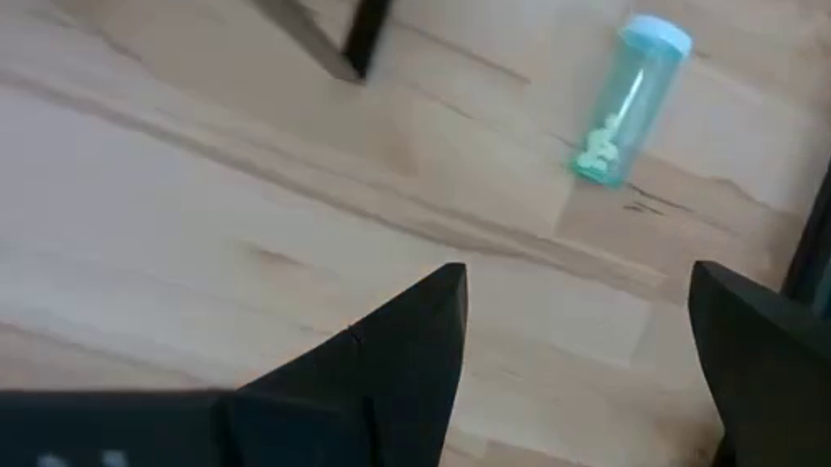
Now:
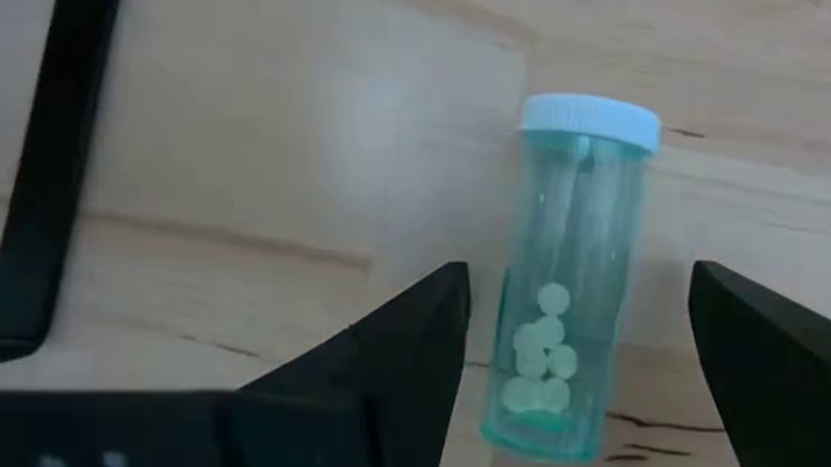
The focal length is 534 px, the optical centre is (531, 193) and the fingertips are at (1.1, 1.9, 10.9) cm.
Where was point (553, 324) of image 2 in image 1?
[609, 133]
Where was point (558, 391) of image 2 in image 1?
[602, 164]
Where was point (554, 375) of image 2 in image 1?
[603, 158]
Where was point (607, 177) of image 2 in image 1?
[661, 63]
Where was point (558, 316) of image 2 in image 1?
[611, 129]
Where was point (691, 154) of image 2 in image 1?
[701, 64]
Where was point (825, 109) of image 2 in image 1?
[773, 57]
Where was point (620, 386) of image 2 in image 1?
[635, 174]
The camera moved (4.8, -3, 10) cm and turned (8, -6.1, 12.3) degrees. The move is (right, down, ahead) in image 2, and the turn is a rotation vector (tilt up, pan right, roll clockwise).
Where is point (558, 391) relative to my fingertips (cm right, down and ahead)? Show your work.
Same point in image 1: (602, 164)
Lens distortion: small
Without the rotation = (602, 164) rotated by (-8, 6.1, -12.3) degrees = (661, 217)
Disparity in y = 217 - 391 = -174 px
Pixels from centre = 217 - 193 = 24 px
Depth = (focal length * move down - pixels from centre * move ahead) / disparity = (534 * (-3) - 24 * 10) / (-174) = (-1602 - 240) / (-174) = -1842 / (-174) = 10.6 cm
Right of the camera = (x - centre x) * depth / focal length = (558 - 531) * 10.6 / 534 = 0.5 cm
Down from the camera = (y - centre y) * depth / focal length = (391 - 193) * 10.6 / 534 = 3.9 cm
Offset = (right, down, depth) - fingertips = (0.5, 3.9, 10.6) - (1.1, 1.9, 10.9) = (-0.6, 2.0, -0.3) cm
Between the fingers? no
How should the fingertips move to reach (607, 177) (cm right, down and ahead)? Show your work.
Same point in image 1: (661, 63)
Lens distortion: small
Without the rotation = (661, 63) rotated by (-8, 6.1, -12.3) degrees = (695, 106)
Disparity in x = 695 - 607 = 88 px
Pixels from centre = 695 - 531 = 164 px
Depth = (focal length * move right - pixels from centre * move ahead) / disparity = (534 * 4.8 - 164 * 10) / 88 = (2563.2 - 1640) / 88 = 923.2 / 88 = 10.5 cm
Right of the camera = (x - centre x) * depth / focal length = (607 - 531) * 10.5 / 534 = 1.5 cm
Down from the camera = (y - centre y) * depth / focal length = (177 - 193) * 10.5 / 534 = -0.3 cm
Offset = (right, down, depth) - fingertips = (1.5, -0.3, 10.5) - (1.1, 1.9, 10.9) = (0.4, -2.2, -0.4) cm
Between the fingers? no
